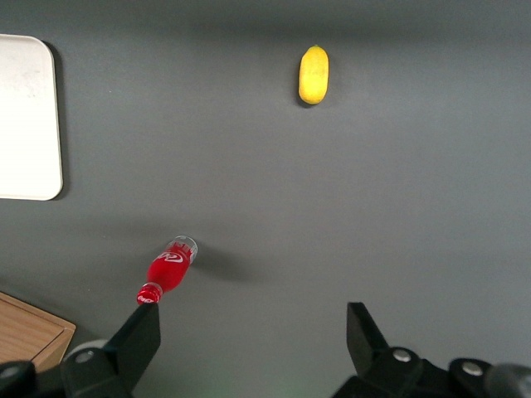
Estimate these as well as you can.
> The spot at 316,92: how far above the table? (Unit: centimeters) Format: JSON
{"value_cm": 5.0}
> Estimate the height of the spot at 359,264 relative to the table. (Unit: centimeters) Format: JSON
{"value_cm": 0.0}
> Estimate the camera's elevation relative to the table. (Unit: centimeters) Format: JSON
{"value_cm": 57.0}
